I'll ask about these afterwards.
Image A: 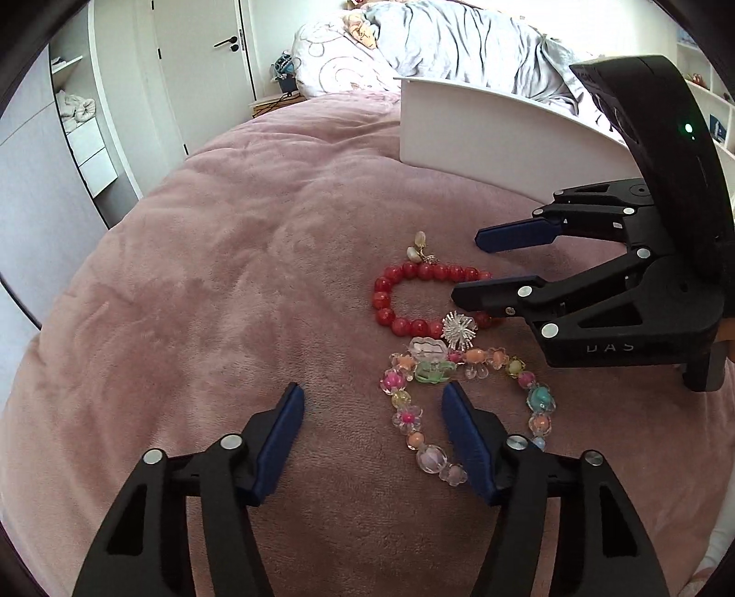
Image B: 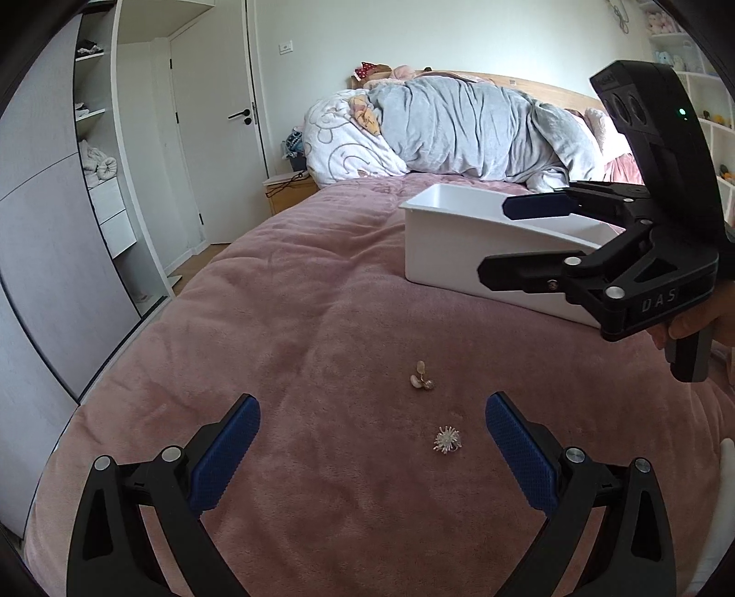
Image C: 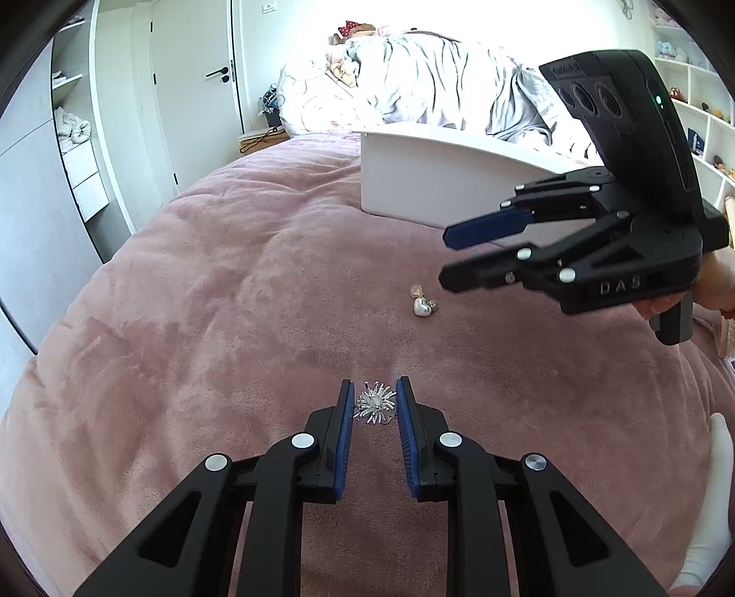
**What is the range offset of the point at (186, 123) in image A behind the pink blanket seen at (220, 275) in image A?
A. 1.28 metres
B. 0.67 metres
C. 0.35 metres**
A

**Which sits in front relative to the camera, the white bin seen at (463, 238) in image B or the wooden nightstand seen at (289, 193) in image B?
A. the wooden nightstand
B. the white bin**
B

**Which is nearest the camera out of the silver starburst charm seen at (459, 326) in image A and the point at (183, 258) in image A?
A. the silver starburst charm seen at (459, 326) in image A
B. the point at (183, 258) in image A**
A

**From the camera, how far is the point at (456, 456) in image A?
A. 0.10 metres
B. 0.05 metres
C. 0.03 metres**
A

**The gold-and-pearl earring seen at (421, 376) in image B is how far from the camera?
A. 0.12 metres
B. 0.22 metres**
B

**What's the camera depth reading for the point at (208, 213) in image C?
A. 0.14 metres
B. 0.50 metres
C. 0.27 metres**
C

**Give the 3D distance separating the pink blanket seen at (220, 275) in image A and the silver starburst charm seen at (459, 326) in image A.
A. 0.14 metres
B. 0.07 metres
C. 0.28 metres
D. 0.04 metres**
A

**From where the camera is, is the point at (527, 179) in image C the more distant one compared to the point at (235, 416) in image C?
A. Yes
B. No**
A

